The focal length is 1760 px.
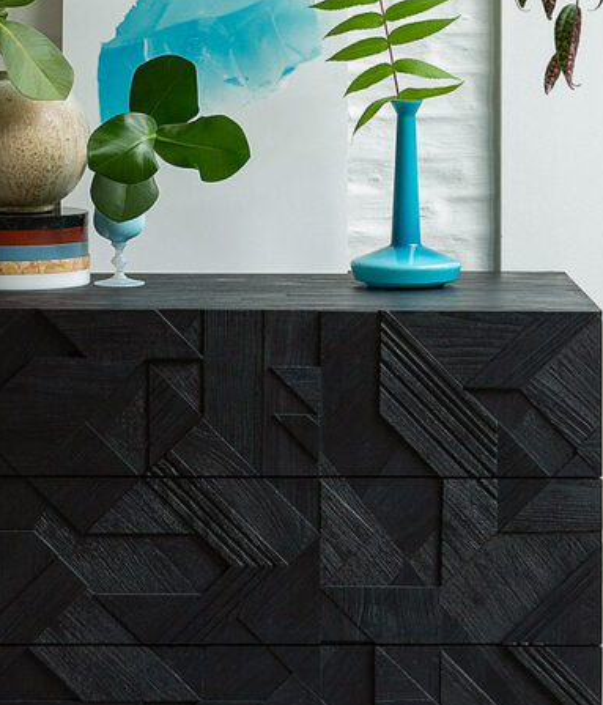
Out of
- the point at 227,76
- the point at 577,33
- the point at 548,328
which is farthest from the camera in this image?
the point at 227,76

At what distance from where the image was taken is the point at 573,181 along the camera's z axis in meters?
3.10

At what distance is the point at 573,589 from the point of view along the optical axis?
103 inches

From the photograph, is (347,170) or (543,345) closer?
(543,345)

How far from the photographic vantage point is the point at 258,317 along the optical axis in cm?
259

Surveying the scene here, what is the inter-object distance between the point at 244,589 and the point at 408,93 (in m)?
0.82

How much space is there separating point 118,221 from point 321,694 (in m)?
0.81

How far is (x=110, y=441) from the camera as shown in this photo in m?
2.61

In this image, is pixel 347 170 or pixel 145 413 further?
pixel 347 170

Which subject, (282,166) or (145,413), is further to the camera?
(282,166)

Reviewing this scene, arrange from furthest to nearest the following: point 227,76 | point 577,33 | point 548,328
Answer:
point 227,76 > point 548,328 > point 577,33

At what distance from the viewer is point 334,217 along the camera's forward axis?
3.09m

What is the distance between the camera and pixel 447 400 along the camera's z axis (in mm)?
2586

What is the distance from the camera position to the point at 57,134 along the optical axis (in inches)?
110

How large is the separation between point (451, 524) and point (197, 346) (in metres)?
0.46

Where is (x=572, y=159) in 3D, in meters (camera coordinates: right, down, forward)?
(0.48, -0.34, 3.09)

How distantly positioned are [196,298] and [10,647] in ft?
1.94

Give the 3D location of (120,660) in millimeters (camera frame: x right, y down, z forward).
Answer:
(-269, 458, 2653)

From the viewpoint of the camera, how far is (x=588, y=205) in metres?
3.10

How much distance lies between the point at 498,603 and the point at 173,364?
599 mm

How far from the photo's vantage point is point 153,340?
2.60 m

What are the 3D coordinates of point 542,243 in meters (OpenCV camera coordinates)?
(0.43, -0.19, 3.11)

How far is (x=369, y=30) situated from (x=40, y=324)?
0.85 meters
